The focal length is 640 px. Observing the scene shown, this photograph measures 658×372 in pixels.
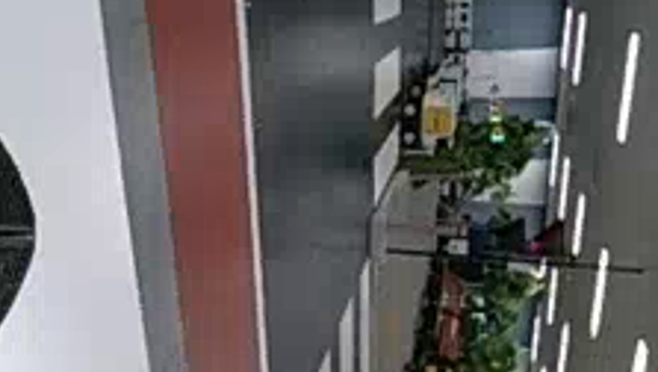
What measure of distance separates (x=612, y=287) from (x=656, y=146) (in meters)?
2.19

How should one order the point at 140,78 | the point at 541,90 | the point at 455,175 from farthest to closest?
the point at 541,90 > the point at 455,175 > the point at 140,78

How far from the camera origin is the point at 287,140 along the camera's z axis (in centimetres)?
378.1

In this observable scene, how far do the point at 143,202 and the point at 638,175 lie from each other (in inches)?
264.40

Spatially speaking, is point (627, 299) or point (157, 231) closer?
point (157, 231)

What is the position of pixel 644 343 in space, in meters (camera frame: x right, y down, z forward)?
(3.142, 1.603, 6.756)

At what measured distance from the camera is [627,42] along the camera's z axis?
8596 millimetres

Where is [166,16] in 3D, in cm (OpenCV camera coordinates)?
(-57.7, -59.9, 224.6)

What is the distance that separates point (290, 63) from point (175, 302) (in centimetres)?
188.3

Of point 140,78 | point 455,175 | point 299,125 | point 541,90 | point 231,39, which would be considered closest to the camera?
point 140,78

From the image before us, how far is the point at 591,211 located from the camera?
33.771 ft

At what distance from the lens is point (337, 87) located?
5.15m

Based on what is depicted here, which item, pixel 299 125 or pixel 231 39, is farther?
pixel 299 125

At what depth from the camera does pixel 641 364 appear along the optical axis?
669.3 cm

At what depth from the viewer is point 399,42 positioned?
28.076ft

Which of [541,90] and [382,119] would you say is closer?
[382,119]

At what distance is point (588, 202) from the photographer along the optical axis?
10.54m

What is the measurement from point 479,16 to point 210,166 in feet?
45.24

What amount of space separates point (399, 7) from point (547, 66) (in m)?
8.03

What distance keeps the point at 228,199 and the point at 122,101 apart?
1.00 metres

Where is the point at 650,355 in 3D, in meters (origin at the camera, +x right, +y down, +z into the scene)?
(3.081, 1.656, 6.498)

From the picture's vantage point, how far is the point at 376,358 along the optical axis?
764.9 centimetres

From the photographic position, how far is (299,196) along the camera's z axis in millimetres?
4131
